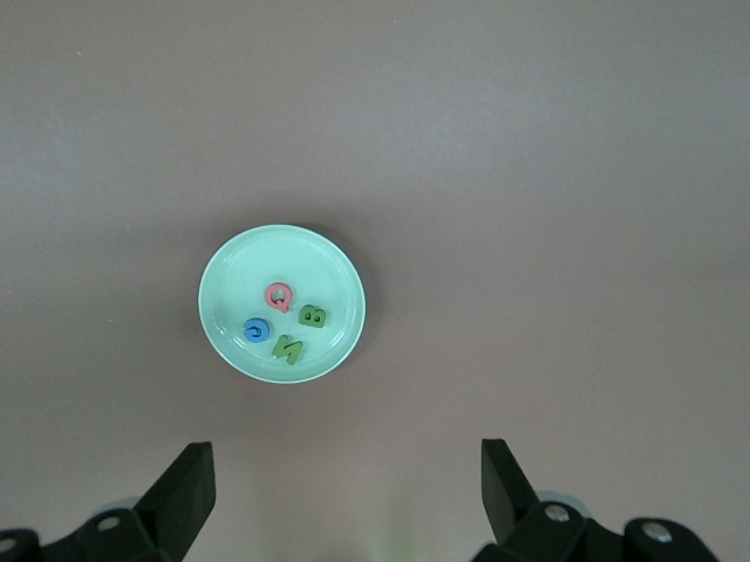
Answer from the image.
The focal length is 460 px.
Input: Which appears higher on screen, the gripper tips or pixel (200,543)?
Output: the gripper tips
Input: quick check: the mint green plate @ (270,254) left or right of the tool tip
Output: left
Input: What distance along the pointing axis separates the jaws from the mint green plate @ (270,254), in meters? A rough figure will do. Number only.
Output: 0.39
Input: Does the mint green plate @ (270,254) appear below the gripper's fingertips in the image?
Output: no
